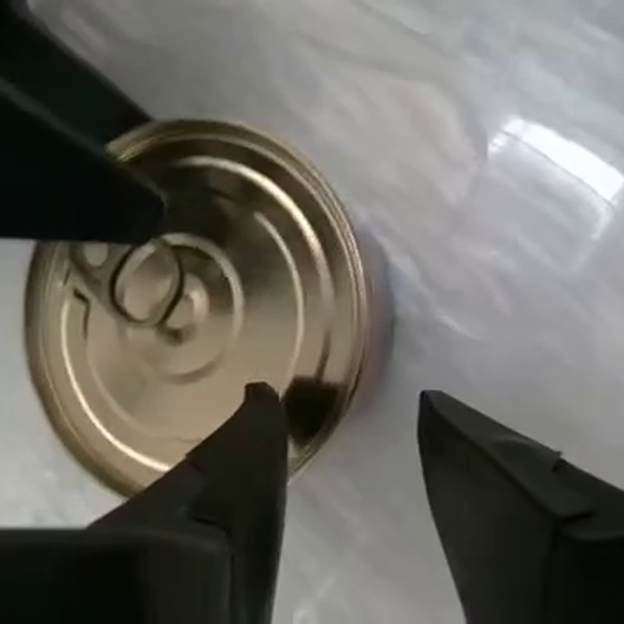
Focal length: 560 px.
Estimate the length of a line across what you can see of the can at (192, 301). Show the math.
Actual size: about 9.0 cm
Opposite edges: (27, 323), (381, 278)
Size in pixels = sqrt((381 - 27)^2 + (323 - 278)^2) = 357 px
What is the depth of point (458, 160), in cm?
14.3
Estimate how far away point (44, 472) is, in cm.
19.0
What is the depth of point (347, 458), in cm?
15.2
